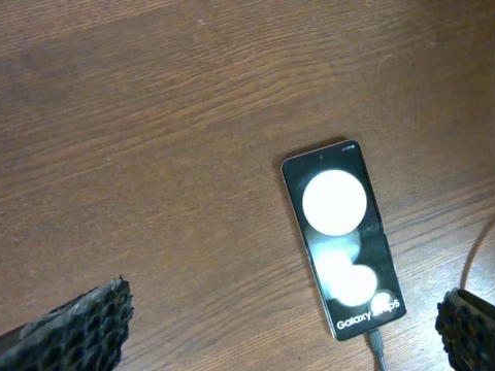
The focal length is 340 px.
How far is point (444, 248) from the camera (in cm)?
31.0
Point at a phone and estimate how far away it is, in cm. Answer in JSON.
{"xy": [343, 239], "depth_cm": 28.9}
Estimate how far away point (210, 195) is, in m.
0.278
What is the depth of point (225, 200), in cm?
28.0
